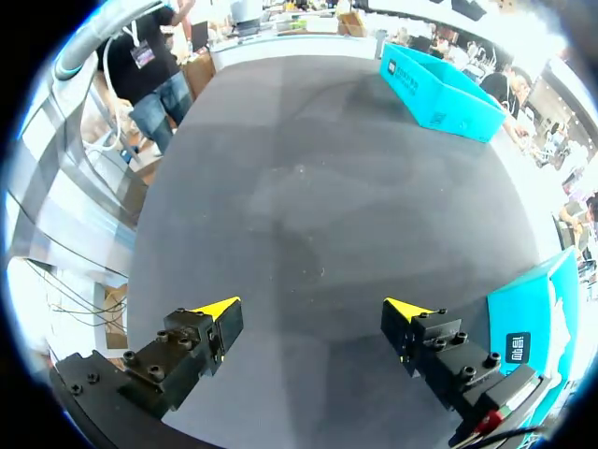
1. Please determine how far apart pixel x=337, y=241 and pixel x=466, y=250 are.
[a] 0.06 m
[b] 0.24 m
[c] 0.03 m
[d] 0.12 m
b
2. What depth does the camera see pixel x=424, y=253 at?
[a] 0.15 m
[b] 0.47 m
[c] 0.08 m
[d] 0.26 m
d
3. Compute the depth of pixel x=337, y=241 in camera coordinates.
[a] 1.19 m
[b] 0.57 m
[c] 0.27 m
c
